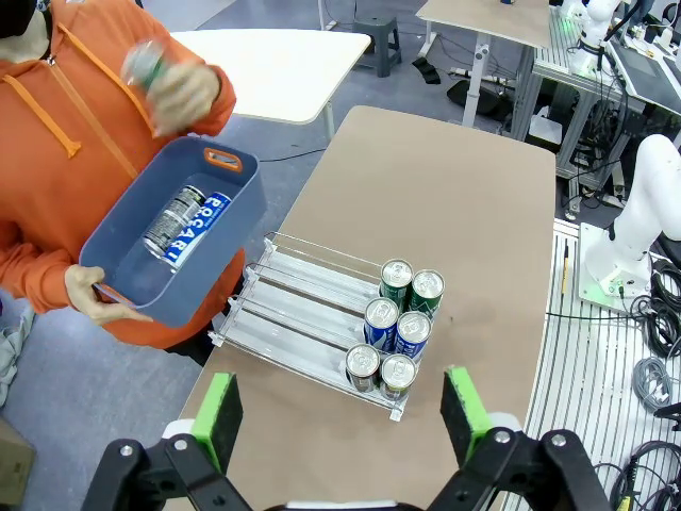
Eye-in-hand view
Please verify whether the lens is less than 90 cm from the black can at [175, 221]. yes
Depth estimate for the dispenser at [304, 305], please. 73.4 cm
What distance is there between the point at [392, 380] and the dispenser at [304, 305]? 26.3 cm
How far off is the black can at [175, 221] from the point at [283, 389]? 34.6 cm
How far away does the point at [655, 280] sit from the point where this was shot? 78.9 cm
